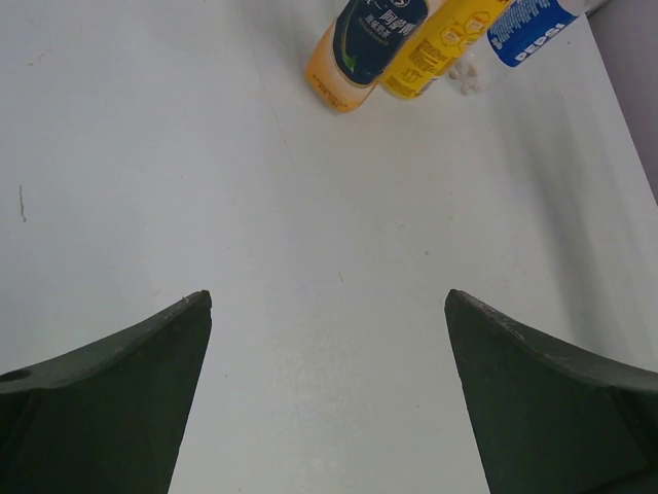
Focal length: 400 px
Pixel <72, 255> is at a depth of 10.5 inches.
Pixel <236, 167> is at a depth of 13.3 inches.
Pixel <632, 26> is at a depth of 28.5 inches.
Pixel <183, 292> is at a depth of 11.5 inches.
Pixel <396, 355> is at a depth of 14.2 inches.
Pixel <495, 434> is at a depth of 4.1 inches.
